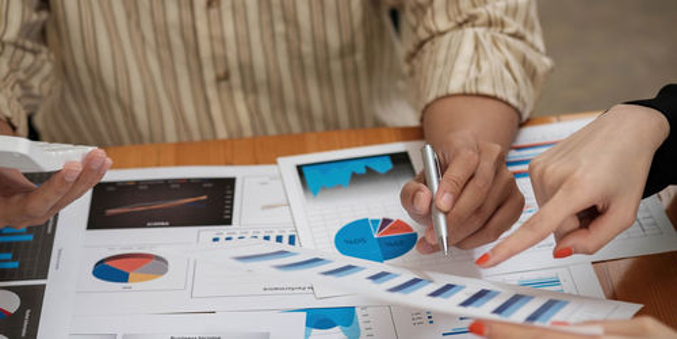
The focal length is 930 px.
- closer one? point x=433, y=30 / the white paper sheet at x=417, y=285
= white paper sheet at x=417, y=285
- How far does the camera sit from point x=451, y=69, in centimeters? Number only.
= 90.5
- How far is point x=132, y=265 away from the white paper sheet at x=417, y=285, in centimeters? Number only.
= 25.9
- How far would I have to move to get from point x=199, y=285 to point x=433, y=30 in a straight line, in centimeters? Number only.
= 36.1
- Given 33 cm, is point x=199, y=285 nearer the camera than that? Yes or no?
= No.
- depth of point x=132, y=265
(in centimeters) Number only.
= 80.2
